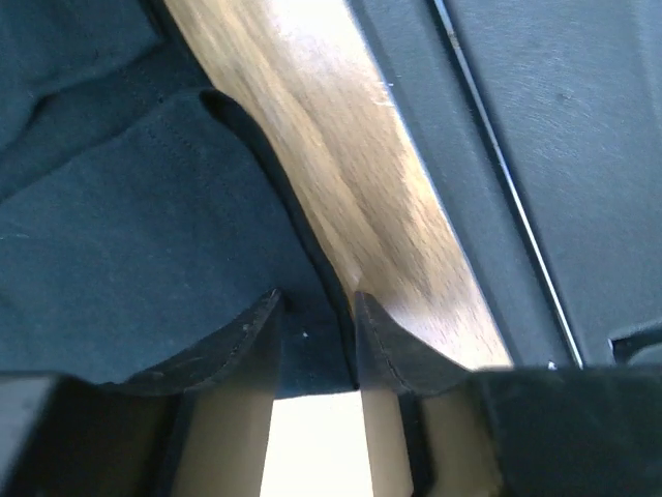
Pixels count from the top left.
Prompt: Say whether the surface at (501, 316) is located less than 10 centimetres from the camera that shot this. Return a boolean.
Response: False

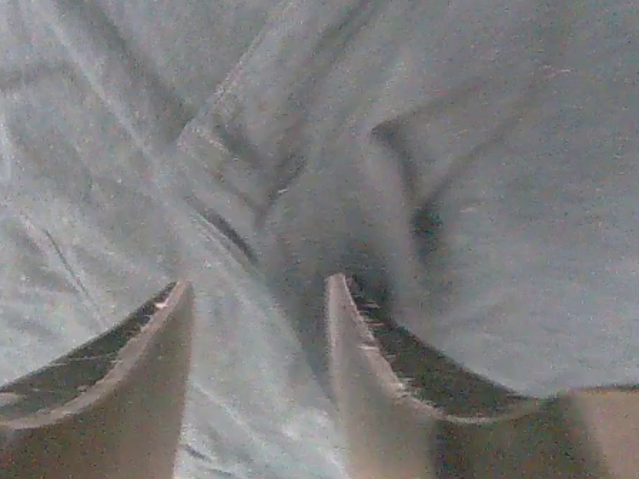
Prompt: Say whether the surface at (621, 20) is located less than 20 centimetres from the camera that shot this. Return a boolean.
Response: True

